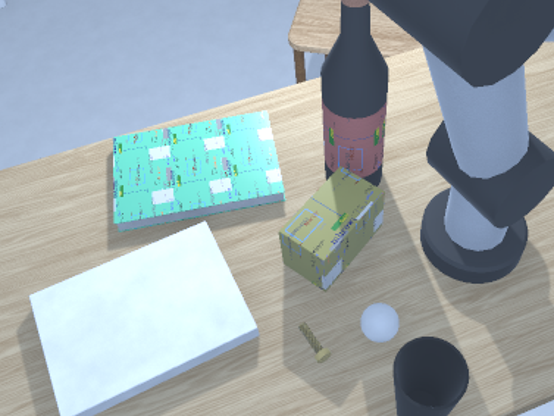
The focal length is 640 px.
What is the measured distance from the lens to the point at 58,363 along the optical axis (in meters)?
0.72

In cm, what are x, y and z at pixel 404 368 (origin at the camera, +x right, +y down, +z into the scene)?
(12.5, 15.6, 62.4)

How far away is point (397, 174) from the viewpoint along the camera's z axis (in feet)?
2.79

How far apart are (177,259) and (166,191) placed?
0.347ft

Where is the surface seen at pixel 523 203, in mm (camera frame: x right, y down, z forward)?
(252, -4, 639)

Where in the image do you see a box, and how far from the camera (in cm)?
(138, 322), 73.7 cm

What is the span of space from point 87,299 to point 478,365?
44.7cm

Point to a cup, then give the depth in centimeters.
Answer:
[428, 382], 66.1 centimeters

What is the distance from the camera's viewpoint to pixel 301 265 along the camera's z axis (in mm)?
751

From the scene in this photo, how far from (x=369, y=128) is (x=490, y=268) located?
0.692 feet

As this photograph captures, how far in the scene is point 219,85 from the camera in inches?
87.06

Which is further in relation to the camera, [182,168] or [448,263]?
[182,168]

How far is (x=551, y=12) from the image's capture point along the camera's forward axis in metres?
0.41

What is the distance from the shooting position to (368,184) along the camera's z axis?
2.473 feet

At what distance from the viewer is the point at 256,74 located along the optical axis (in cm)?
223.0

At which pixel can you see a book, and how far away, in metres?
(194,171), 0.858 metres

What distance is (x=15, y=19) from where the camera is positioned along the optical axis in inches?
98.74

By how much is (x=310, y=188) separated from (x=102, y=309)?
297 mm
